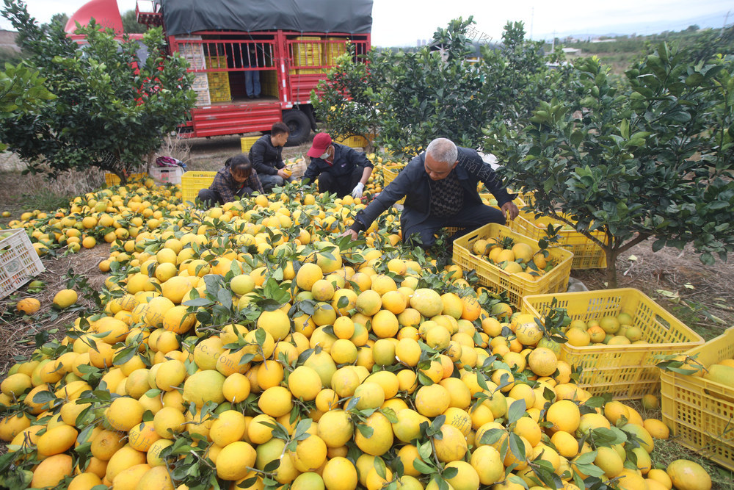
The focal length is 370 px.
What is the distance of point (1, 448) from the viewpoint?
6.88 ft

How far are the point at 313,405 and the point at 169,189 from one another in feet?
20.2

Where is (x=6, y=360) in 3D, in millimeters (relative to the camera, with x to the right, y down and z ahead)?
(-2721, 871, 2811)

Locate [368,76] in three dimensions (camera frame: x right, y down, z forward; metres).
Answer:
(0.03, -3.92, 8.64)

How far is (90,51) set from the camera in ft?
20.8

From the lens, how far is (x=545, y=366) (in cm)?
239

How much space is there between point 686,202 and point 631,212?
0.32m

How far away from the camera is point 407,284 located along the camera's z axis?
102 inches

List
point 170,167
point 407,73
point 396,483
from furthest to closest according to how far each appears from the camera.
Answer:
point 170,167, point 407,73, point 396,483

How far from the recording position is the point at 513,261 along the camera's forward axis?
349cm

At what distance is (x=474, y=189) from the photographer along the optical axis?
177 inches

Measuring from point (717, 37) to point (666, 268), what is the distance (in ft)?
13.8

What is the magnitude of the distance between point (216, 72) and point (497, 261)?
10701 mm

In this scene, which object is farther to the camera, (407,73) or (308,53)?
(308,53)

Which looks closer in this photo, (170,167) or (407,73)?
(407,73)

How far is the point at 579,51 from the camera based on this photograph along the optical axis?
112 feet

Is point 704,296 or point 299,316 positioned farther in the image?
point 704,296

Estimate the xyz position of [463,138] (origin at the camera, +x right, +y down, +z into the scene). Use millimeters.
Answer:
(1336, -1473, 5148)

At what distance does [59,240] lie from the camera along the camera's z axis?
4.71 m

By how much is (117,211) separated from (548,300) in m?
5.55

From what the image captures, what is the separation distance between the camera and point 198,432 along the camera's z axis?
172cm

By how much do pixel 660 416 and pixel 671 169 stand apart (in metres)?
1.73

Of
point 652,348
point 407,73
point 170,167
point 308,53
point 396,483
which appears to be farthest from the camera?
point 308,53
